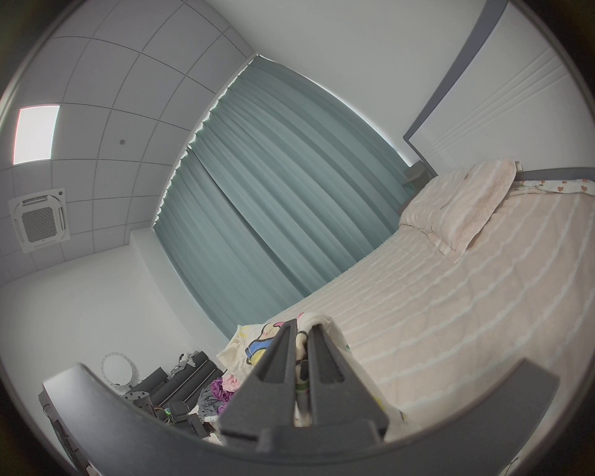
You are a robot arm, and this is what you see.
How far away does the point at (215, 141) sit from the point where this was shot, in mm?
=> 1652 mm.
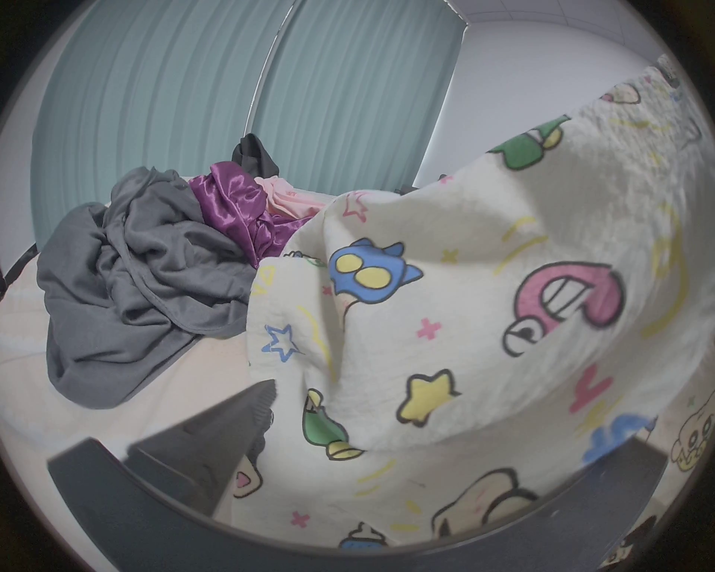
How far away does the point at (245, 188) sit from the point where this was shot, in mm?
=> 179 mm.
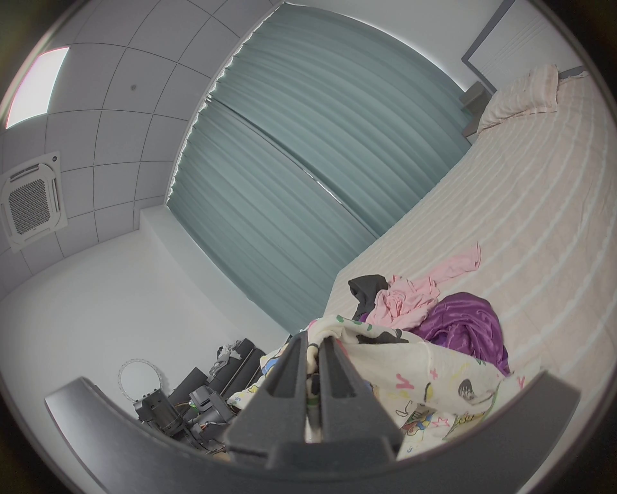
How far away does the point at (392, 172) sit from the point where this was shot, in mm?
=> 1192 mm.
